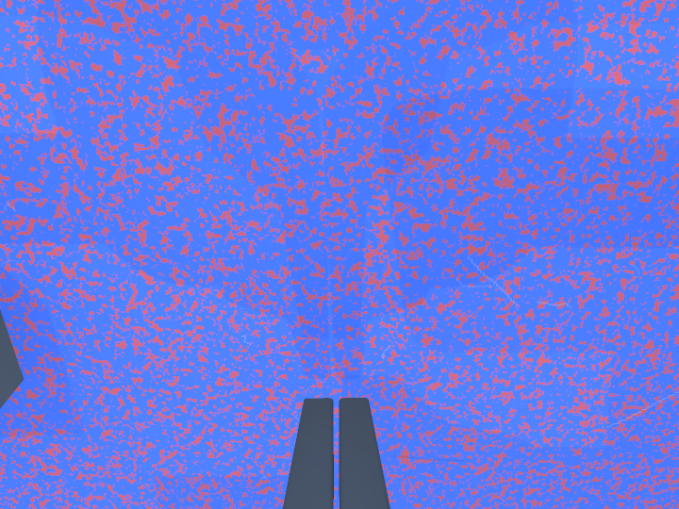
### Going 2 inches along the direction the fingers point: short of pixel (468, 237) still? Answer yes or no.
No.

### Gripper-frame vertical error to pixel (468, 237) (inches)? Reply in plain English.
Pixel (468, 237) is 1.2 inches up.

### Compute the x-y correction (tool frame, no approach) needed to point the gripper at pixel (660, 276). Report lengths in inches. Reply in plain English.
2.3 inches right and 0.9 inches up in the gripper frame.

### can u tell if pixel (468, 237) is left or right of gripper
Reply in plain English.
Right.

### In the eye-in-hand camera, how far vertically is pixel (630, 357) from the gripper's approach line (inches)? Reply in plain English.
You need 0.2 inches up.

### Is pixel (630, 357) on the gripper's right or left side? Reply in plain English.
Right, as far as I can tell.

